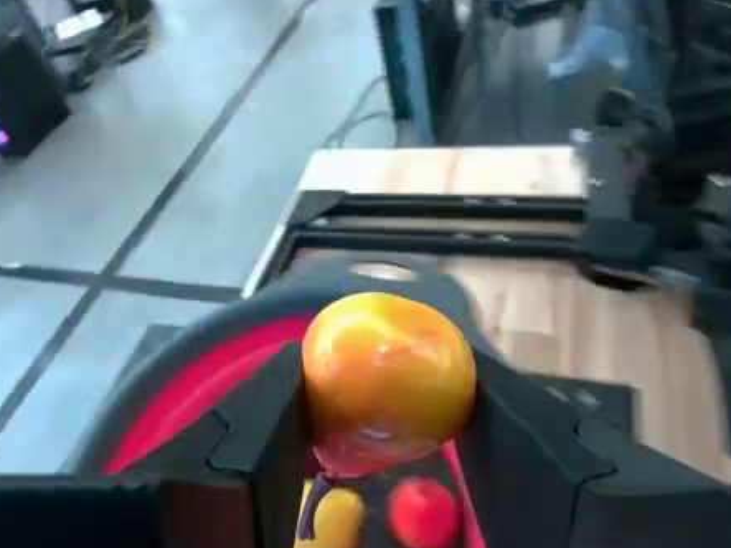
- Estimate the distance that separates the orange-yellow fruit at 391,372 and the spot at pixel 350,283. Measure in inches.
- 6.9 inches
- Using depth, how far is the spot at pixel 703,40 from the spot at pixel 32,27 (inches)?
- 138.5 inches
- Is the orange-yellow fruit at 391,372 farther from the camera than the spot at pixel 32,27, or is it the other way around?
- the spot at pixel 32,27
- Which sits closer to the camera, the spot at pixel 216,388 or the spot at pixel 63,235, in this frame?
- the spot at pixel 216,388
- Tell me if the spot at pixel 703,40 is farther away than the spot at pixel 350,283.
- yes
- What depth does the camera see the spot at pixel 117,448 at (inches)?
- 9.3 inches
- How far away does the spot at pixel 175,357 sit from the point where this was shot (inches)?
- 10.1 inches
